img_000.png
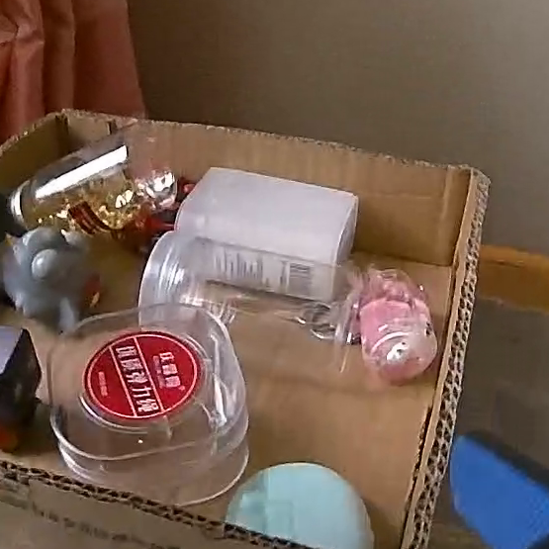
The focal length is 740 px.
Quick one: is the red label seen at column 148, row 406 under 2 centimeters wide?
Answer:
No
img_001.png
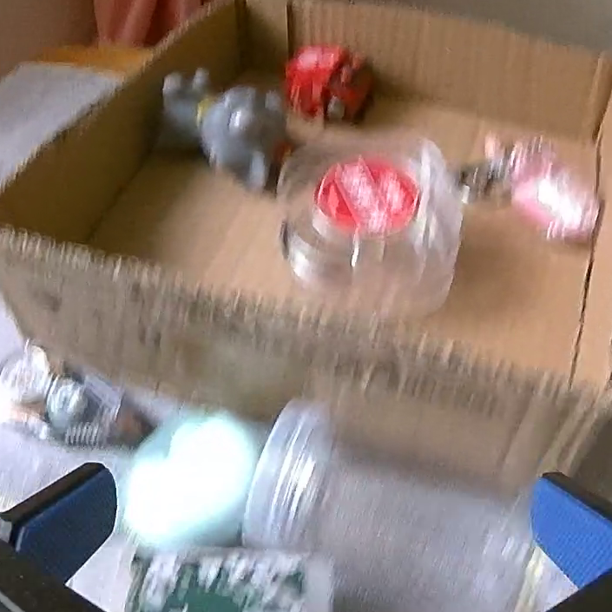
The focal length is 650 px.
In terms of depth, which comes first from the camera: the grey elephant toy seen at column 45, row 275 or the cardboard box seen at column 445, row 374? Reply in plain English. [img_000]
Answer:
The closer one is the cardboard box.
